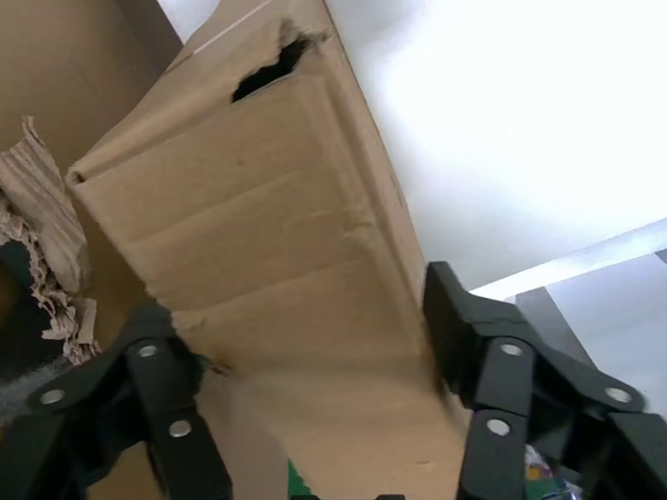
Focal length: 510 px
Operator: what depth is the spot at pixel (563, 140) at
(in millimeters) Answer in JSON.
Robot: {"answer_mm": 394}
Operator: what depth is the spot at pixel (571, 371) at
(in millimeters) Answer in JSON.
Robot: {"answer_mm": 116}
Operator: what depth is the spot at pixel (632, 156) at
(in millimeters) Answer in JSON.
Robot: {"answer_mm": 409}
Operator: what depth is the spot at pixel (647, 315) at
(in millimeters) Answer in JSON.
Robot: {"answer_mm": 843}
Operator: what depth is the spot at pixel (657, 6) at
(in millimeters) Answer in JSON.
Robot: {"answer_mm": 341}
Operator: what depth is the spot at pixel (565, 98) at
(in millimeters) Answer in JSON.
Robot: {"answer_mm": 374}
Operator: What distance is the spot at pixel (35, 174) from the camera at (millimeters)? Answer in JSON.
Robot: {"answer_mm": 162}
